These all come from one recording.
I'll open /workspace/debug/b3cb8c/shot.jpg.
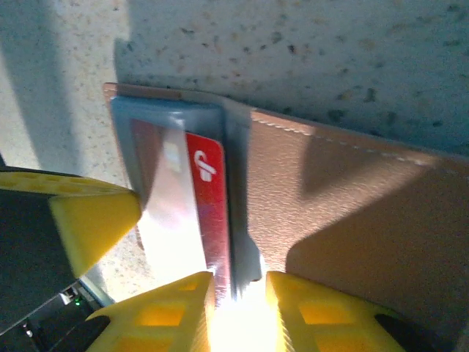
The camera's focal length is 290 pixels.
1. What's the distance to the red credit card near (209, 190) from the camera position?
It's 9.6 centimetres away.
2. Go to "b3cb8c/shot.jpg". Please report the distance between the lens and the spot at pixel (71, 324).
Close to 39.7 centimetres.
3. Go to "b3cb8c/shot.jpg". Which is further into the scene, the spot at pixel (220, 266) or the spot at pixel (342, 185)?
That's the spot at pixel (220, 266).
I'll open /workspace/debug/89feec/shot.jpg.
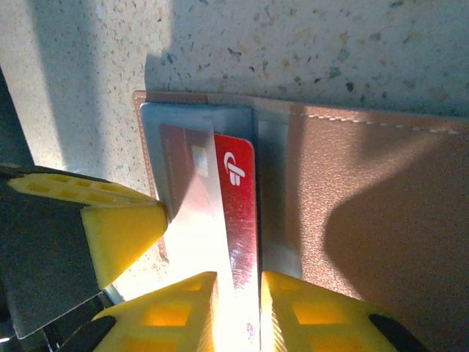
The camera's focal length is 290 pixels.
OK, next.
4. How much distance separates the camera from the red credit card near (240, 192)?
It's 9.5 centimetres away.
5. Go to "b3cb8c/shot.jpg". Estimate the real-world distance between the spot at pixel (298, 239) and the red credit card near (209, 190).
The distance is about 3.4 centimetres.
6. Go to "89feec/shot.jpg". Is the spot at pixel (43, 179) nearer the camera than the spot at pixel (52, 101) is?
yes
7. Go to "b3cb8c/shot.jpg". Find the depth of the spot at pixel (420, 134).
I'd estimate 6.4 centimetres.
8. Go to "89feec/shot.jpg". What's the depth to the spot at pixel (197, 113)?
The camera is 10.0 centimetres from the spot at pixel (197, 113).
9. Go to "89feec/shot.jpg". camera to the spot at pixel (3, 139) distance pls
The spot at pixel (3, 139) sits about 55.1 centimetres away.
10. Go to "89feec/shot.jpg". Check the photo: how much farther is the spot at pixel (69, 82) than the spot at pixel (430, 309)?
About 16.5 centimetres further away.
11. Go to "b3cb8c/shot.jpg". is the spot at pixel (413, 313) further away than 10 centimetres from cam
no
